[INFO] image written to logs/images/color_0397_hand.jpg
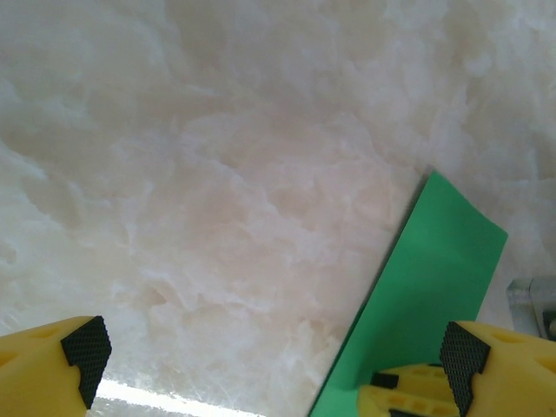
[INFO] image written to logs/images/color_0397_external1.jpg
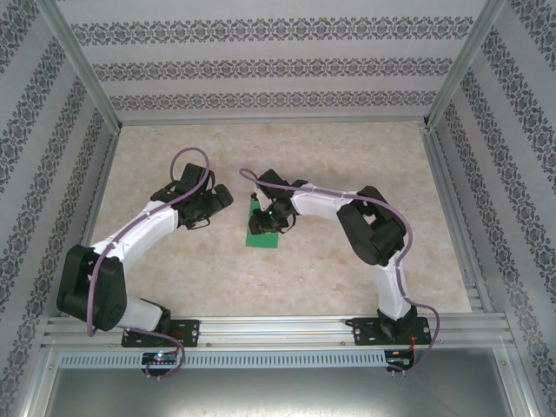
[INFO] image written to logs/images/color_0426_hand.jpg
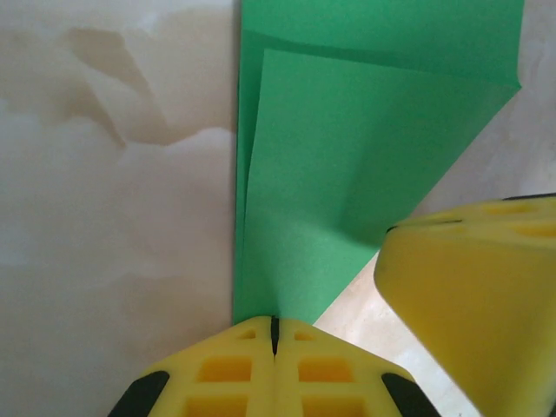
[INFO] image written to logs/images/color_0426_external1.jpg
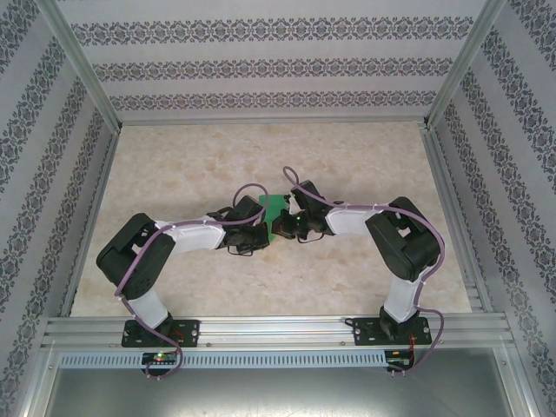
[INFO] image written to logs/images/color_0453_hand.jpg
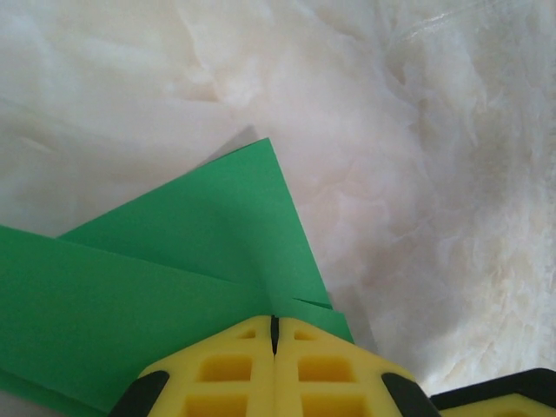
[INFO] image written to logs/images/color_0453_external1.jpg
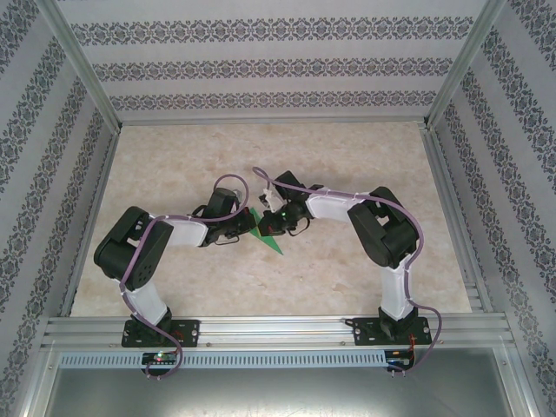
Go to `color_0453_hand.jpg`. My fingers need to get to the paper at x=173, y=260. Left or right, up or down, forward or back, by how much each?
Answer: 2.3cm left / 2.8cm up / 0.5cm back
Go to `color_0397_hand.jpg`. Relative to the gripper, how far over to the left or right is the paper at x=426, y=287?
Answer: 10.4cm right
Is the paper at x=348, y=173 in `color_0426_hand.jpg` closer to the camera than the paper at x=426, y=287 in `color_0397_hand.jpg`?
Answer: Yes
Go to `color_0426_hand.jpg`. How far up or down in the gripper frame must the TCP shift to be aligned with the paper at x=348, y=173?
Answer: 4.1cm up
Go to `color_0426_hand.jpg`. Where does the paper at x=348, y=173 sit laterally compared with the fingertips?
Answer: 1.9cm right
